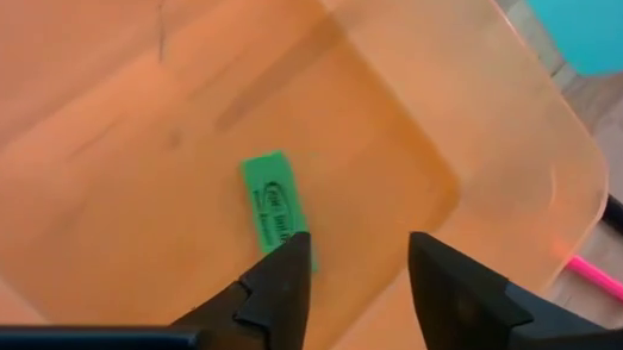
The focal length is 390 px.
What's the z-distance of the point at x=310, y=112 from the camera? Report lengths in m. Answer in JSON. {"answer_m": 0.175}
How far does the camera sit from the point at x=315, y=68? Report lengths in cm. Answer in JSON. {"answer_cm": 17.8}
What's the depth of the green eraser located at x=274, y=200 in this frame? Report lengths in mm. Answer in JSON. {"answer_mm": 160}
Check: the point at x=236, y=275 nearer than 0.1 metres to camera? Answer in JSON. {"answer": false}
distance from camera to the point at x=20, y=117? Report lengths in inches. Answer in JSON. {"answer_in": 5.7}
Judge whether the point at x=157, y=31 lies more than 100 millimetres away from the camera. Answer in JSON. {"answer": true}
